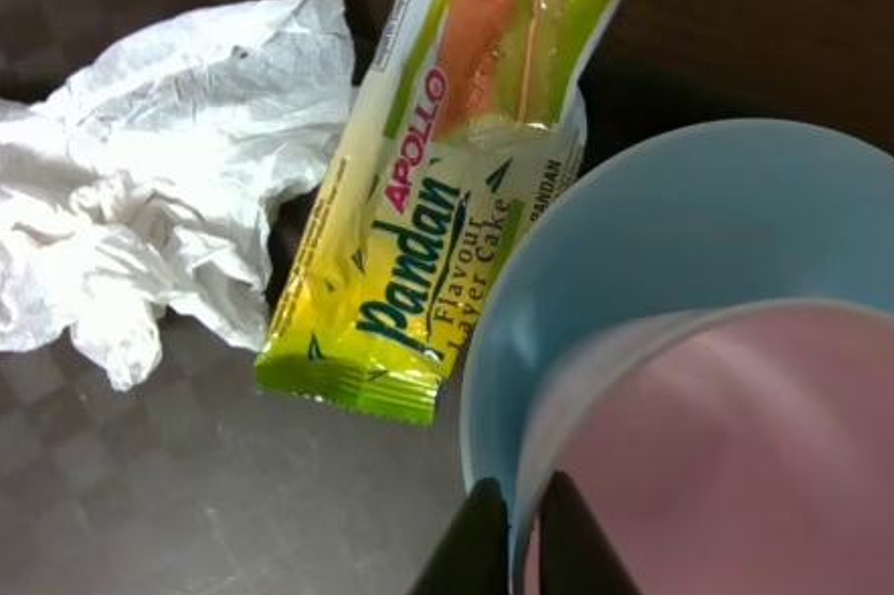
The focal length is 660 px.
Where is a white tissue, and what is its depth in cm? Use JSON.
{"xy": [73, 211], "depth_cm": 13.8}
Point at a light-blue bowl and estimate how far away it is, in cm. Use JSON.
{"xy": [747, 211], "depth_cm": 14.4}
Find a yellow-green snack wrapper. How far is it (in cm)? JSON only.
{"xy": [460, 152], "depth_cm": 15.9}
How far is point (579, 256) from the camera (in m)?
0.137
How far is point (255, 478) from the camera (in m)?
0.167
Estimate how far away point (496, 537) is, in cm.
7.3
